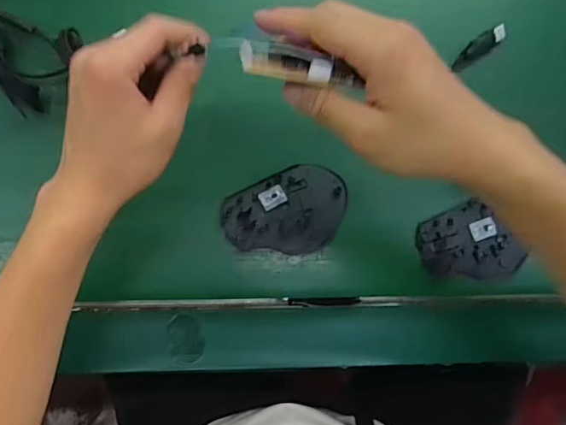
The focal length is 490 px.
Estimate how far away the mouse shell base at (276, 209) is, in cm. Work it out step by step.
Edge pixels: (220, 208), (347, 208)
Physical size ≈ 11.0 cm
Size in the image = 347 − 220 = 127 px
Distance = focal length × physical size ÷ size in the image = 490 × 11.0 ÷ 127 = 42.4 cm
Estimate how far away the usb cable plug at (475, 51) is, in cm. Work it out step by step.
Edge pixels: (450, 68), (505, 28)
Physical size ≈ 6.4 cm
Size in the image = √((505 − 450)² + (68 − 28)²) = 68 px
Distance = focal length × physical size ÷ size in the image = 490 × 6.4 ÷ 68 = 46.1 cm
